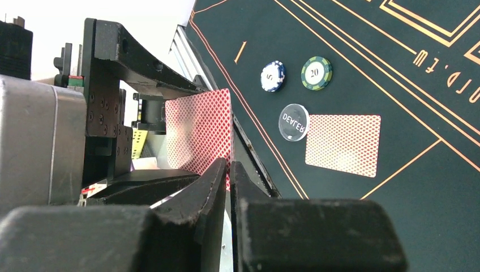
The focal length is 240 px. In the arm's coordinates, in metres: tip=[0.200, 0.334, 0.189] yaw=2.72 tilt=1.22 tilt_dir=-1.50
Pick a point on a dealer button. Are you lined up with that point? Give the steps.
Dealer button: pixel (294, 122)
Going straight down, the gripper lands at: (364, 160)
Offset right in the image ≈ -0.090 m
Offset up in the image ≈ 0.051 m
Image right, in the arm's axes = (cos(yaw), sin(yaw)) = (cos(2.72), sin(2.72)) = (-0.912, 0.409)
Image up, in the arm's axes = (-sin(yaw), cos(yaw)) = (-0.409, -0.912)
Move = offset right × image right + offset up × image up = -0.090 × (-0.912, 0.409) + 0.051 × (-0.409, -0.912) = (0.061, -0.083) m
Target = tip + move = (0.200, 0.334) + (0.061, -0.083) = (0.261, 0.251) m
Distance to move = √(0.061² + (-0.083)²) = 0.103 m
Lined up (within 0.02 m)? 0.103 ≥ 0.02, so no
